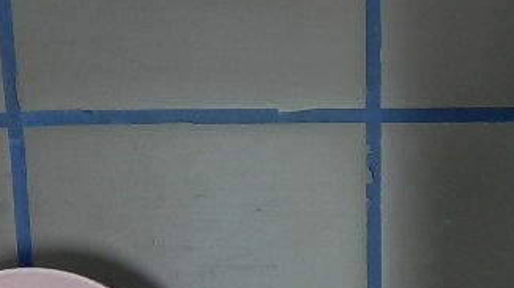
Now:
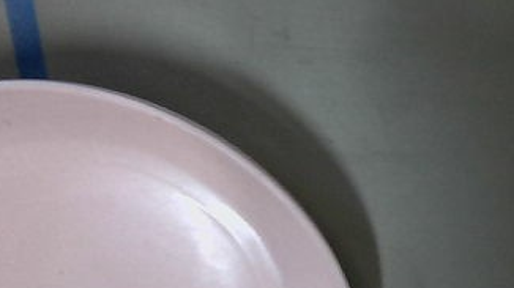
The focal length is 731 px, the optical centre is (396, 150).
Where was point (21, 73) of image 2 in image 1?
[19, 265]
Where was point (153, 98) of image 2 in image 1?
[86, 275]
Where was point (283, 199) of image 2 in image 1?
out of view
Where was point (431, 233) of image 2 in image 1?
out of view
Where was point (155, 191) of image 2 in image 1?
out of view
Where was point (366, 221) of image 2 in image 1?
out of view
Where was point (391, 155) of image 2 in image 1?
out of view
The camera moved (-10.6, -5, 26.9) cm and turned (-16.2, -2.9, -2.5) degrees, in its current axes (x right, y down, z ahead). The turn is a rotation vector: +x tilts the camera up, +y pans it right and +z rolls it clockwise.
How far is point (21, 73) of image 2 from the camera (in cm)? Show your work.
Match in image 1: (19, 265)
Lens distortion: small
With the camera's turn undone = (19, 265) rotated by (16.2, 2.9, 2.5) degrees = (65, 41)
Parallax in x = 65 − 21 = 44 px
Pixels from centre = 65 − 396 = -331 px
Depth = (focal length × move right − pixels from centre × move ahead) ÷ parallax = (731 × (-10.6) − (-331) × 26.9) ÷ 44 = (-7748.6 − (-8903.9)) ÷ 44 = 1155.3 ÷ 44 = 26.3 cm
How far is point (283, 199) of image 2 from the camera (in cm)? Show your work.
Match in image 1: out of view, so can't triangulate
Estimated depth ≈ 24.9 cm
